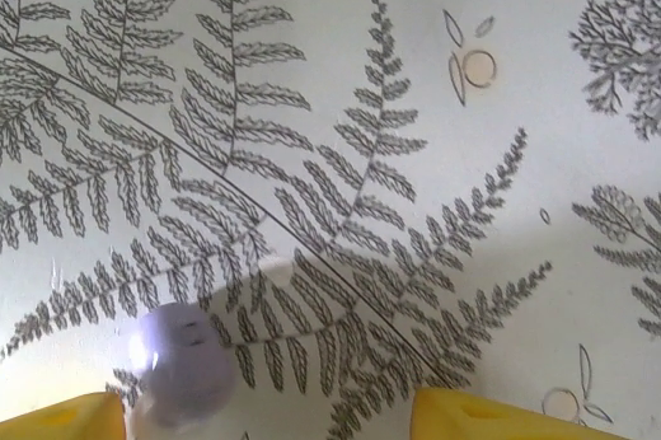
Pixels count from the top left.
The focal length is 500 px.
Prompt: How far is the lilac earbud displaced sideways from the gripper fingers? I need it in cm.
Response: 1.5 to the left

